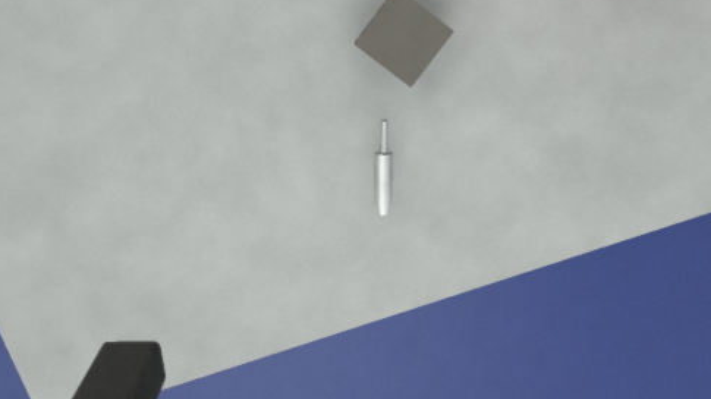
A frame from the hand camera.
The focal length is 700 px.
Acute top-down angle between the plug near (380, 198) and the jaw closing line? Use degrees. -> Approximately 88°.
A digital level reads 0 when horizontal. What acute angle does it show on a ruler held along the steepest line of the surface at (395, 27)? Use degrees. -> Approximately 0°.
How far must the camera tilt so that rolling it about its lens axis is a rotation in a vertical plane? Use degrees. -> Approximately 74°.
